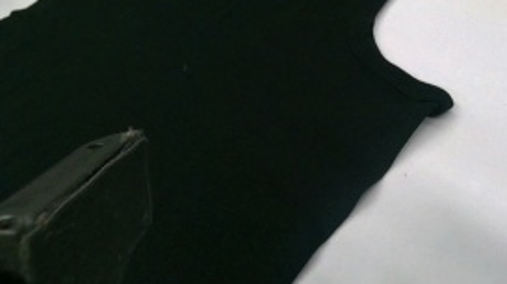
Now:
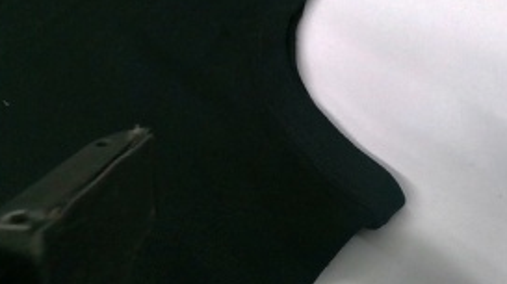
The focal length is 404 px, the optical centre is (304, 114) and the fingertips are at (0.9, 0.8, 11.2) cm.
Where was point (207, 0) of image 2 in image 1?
[311, 17]
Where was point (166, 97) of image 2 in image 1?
[293, 63]
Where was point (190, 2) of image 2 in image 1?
[299, 18]
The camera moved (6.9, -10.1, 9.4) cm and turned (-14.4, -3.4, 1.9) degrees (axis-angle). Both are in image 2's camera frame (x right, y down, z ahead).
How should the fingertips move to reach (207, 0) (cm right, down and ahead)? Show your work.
Same point in image 1: (311, 17)
Lens distortion: small
Without the rotation = (311, 17) rotated by (14.4, 3.4, -1.9) degrees = (332, -101)
Shift in x = 332 − 207 = 125 px
Pixels from centre = 332 − 304 = 28 px
Depth = (focal length × move right − pixels from centre × move ahead) ÷ shift = (404 × 6.9 − 28 × 9.4) ÷ 125 = (2787.6 − 263.2) ÷ 125 = 2524.4 ÷ 125 = 20.2 cm
Right of the camera = (x − centre x) × depth ÷ focal length = (207 − 304) × 20.2 ÷ 404 = -4.8 cm
Down from the camera = (y − centre y) × depth ÷ focal length = (0 − 114) × 20.2 ÷ 404 = -5.7 cm
Offset = (right, down, depth) − fingertips = (-4.8, -5.7, 20.2) − (0.9, 0.8, 11.2) = (-5.7, -6.5, 9.0) cm
Between the fingers? no
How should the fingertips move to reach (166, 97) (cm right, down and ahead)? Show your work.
Same point in image 1: (293, 63)
Lens distortion: small
Without the rotation = (293, 63) rotated by (14.4, 3.4, -1.9) degrees = (314, -46)
Shift in x = 314 − 166 = 148 px
Pixels from centre = 314 − 304 = 10 px
Depth = (focal length × move right − pixels from centre × move ahead) ÷ shift = (404 × 6.9 − 10 × 9.4) ÷ 148 = (2787.6 − 94) ÷ 148 = 2693.6 ÷ 148 = 18.2 cm
Right of the camera = (x − centre x) × depth ÷ focal length = (166 − 304) × 18.2 ÷ 404 = -6.2 cm
Down from the camera = (y − centre y) × depth ÷ focal length = (97 − 114) × 18.2 ÷ 404 = -0.8 cm
Offset = (right, down, depth) − fingertips = (-6.2, -0.8, 18.2) − (0.9, 0.8, 11.2) = (-7.1, -1.6, 7.0) cm
Between the fingers? no
